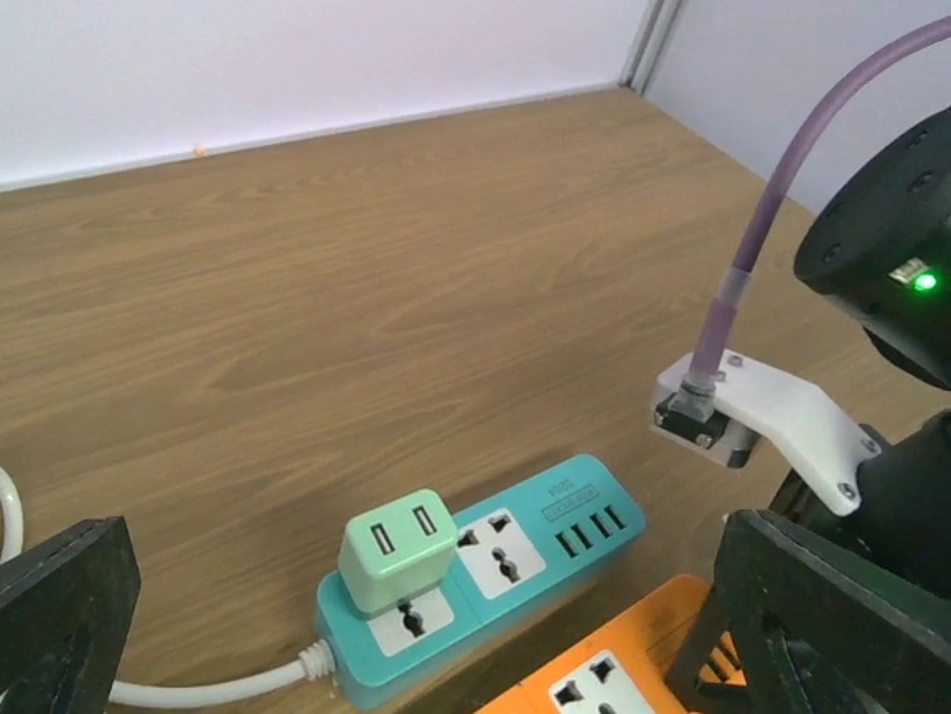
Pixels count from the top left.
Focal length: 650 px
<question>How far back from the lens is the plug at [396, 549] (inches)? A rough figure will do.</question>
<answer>9 inches</answer>
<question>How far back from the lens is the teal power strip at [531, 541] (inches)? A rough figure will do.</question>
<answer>12 inches</answer>
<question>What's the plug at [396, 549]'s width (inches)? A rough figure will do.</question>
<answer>2 inches</answer>
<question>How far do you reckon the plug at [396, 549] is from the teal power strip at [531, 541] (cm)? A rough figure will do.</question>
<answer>9 centimeters</answer>
